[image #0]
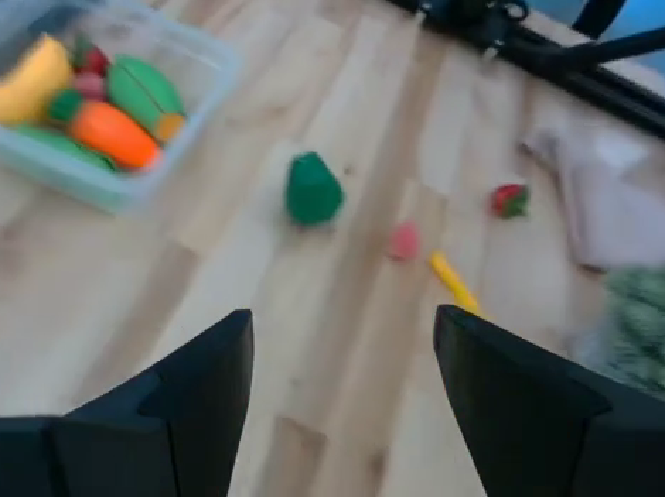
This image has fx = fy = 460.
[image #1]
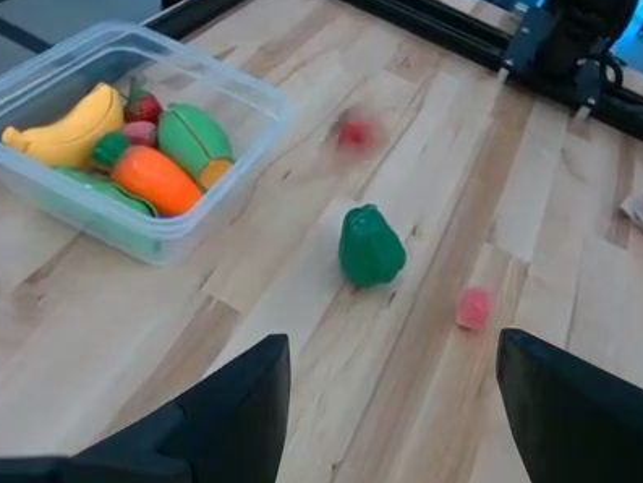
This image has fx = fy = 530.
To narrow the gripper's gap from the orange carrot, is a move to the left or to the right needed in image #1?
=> left
